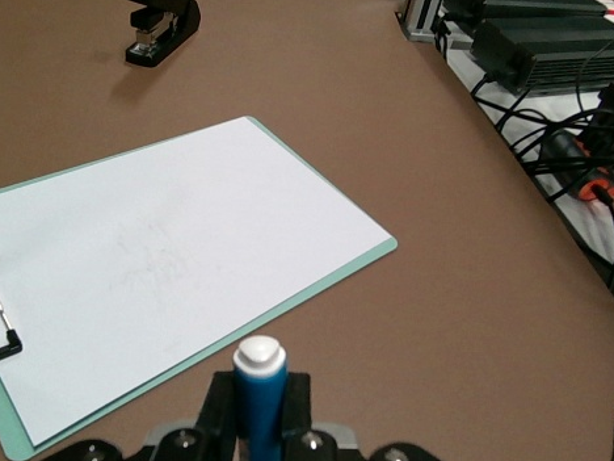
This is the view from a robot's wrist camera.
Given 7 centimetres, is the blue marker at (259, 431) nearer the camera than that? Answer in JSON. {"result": false}
